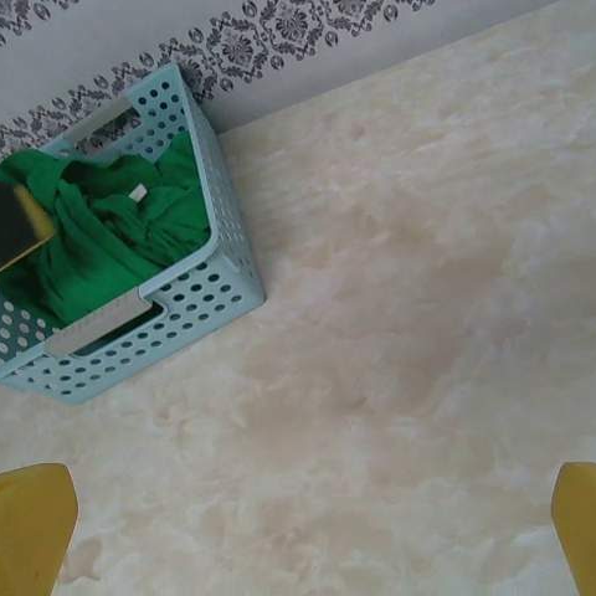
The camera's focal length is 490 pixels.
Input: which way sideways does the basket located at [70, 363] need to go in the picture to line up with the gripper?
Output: right
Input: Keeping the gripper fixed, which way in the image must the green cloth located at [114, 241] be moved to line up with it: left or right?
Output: right
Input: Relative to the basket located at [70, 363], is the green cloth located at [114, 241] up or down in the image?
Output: up
